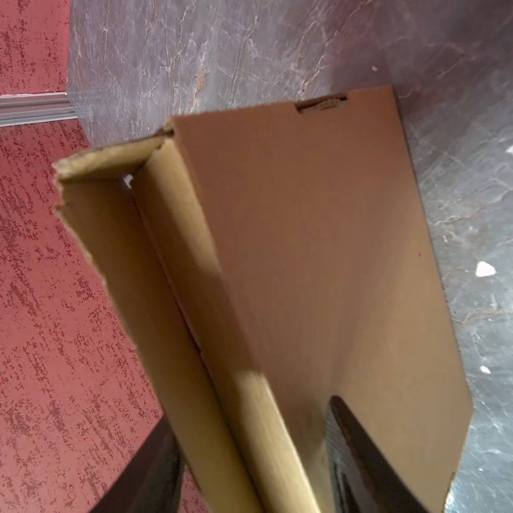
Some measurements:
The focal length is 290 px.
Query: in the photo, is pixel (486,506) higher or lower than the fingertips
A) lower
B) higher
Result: A)
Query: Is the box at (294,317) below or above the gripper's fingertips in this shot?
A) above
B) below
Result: A)
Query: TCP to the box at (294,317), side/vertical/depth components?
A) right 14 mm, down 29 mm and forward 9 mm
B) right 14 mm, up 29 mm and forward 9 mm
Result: B)
